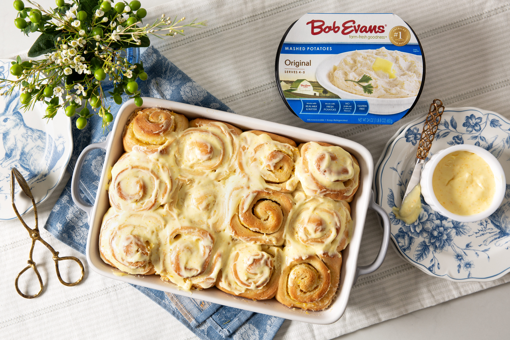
Tell me the actual length of the white ceramic baking dish.
A: 176 mm B: 384 mm C: 837 mm D: 81 mm
B
What is the length of the gold serving tongs at its widest or tallest, whichever is longer?
A: 173 mm B: 91 mm C: 328 mm D: 48 mm
A
Planning a pinch grasp on the orange sweet roll seen at (191, 256): how wide is it?
A: 87 mm B: 150 mm
A
how far is the gold serving tongs seen at (37, 238) from the orange sweet roll seen at (191, 256) in real life
A: 920 mm B: 475 mm C: 245 mm
C
Does the bob evans mashed potatoes package fit in 140 mm of space side to side?
A: Yes B: No
B
Pick the nearer of the gold serving tongs and the orange sweet roll seen at (191, 256).
A: the orange sweet roll B: the gold serving tongs
A
